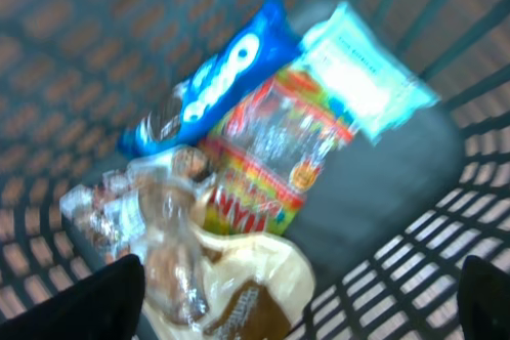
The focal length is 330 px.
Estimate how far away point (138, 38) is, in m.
0.239
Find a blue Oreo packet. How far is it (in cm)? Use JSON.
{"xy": [261, 48], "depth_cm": 29.2}
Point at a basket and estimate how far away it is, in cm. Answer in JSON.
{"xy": [496, 176], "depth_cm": 26.3}
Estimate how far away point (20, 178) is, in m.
0.267
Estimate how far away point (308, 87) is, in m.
0.309
